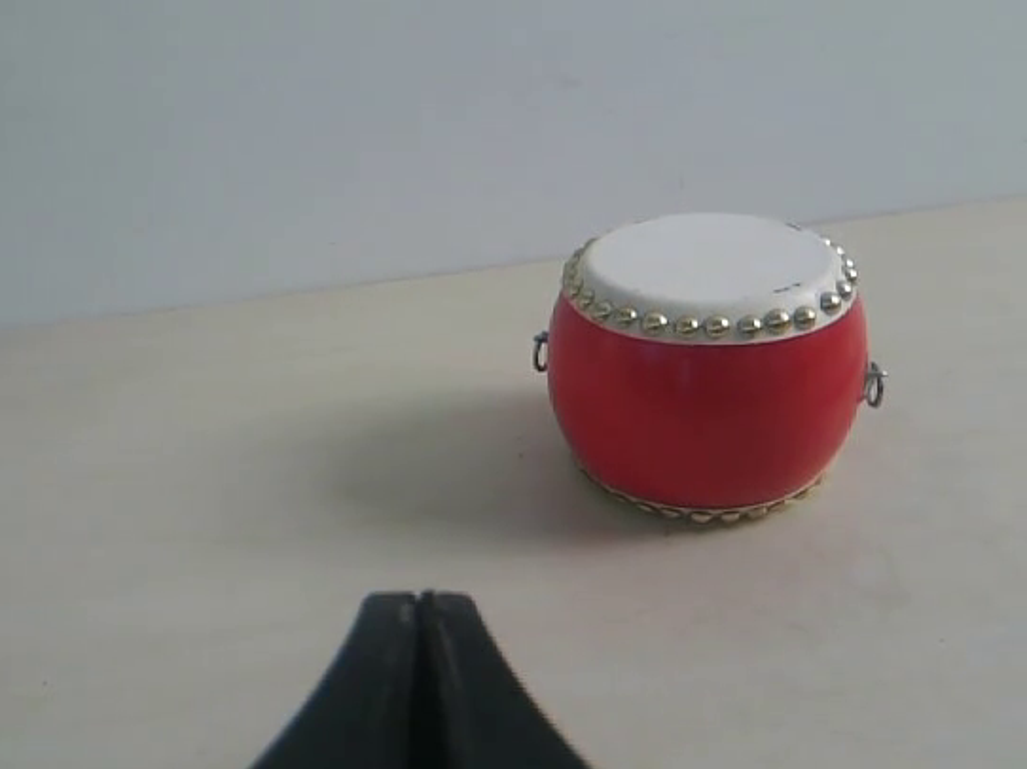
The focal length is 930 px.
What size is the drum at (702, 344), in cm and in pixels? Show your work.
Actual size ≈ 14.4 cm
Edge pixels: (669, 216), (747, 516)
Apparent size = √((747 - 669)² + (516 - 216)²) = 310 px
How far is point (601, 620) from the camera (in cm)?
37.5
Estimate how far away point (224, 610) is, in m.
0.403
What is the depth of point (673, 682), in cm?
34.5
